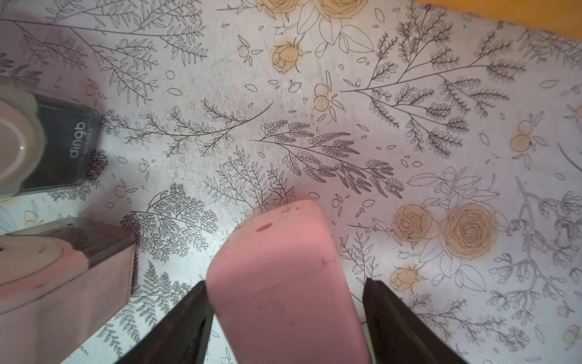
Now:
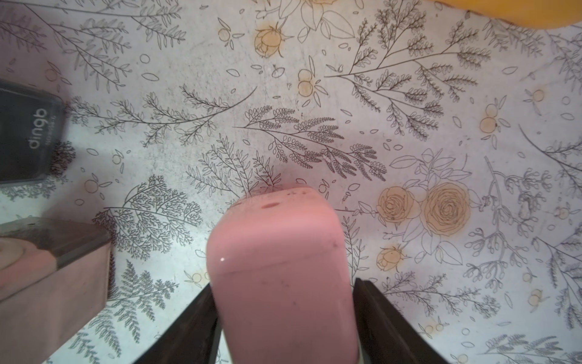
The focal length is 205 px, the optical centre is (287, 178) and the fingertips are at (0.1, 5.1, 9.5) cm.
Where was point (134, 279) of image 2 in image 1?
[154, 279]
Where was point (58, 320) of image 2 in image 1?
[88, 313]
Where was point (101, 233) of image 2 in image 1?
[127, 235]
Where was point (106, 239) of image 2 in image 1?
[131, 241]
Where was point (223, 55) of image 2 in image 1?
[242, 71]
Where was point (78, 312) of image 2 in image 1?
[105, 307]
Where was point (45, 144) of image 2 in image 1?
[83, 153]
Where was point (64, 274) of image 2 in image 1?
[94, 272]
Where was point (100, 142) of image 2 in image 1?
[129, 151]
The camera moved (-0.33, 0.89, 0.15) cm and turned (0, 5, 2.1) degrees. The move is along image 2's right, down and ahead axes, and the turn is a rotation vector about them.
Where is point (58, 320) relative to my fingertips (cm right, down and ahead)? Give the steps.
Same point in image 1: (88, 313)
Lens distortion: small
Corrected for the turn = (88, 313) rotated by (0, -5, -2.1) degrees = (56, 334)
Parallax in y = 334 − 320 = 14 px
Pixels from centre = 334 − 178 = 156 px
Depth = (focal length × move down − pixels from centre × move ahead) / parallax = (205 × 0.89 − 156 × 0.15) / 14 = (182.45 − 23.4) / 14 = 159.05 / 14 = 11.4 cm
Right of the camera ≈ -12.8 cm
Down from the camera ≈ 7.4 cm
Offset = (right, down, depth) − fingertips = (-12.8, 7.4, 11.4) − (0.1, 5.1, 9.5) = (-12.9, 2.3, 1.9) cm
Is that point where the fingertips would close? no
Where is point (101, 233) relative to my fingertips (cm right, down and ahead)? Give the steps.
Same point in image 1: (127, 235)
Lens distortion: small
Corrected for the turn = (127, 235) rotated by (0, -5, -2.1) degrees = (98, 246)
Parallax in y = 246 − 233 = 13 px
Pixels from centre = 246 − 178 = 68 px
Depth = (focal length × move down − pixels from centre × move ahead) / parallax = (205 × 0.89 − 68 × 0.15) / 13 = (182.45 − 10.2) / 13 = 172.25 / 13 = 13.2 cm
Right of the camera ≈ -12.1 cm
Down from the camera ≈ 3.3 cm
Offset = (right, down, depth) − fingertips = (-12.1, 3.3, 13.2) − (0.1, 5.1, 9.5) = (-12.2, -1.8, 3.7) cm
Is that point where the fingertips would close? no
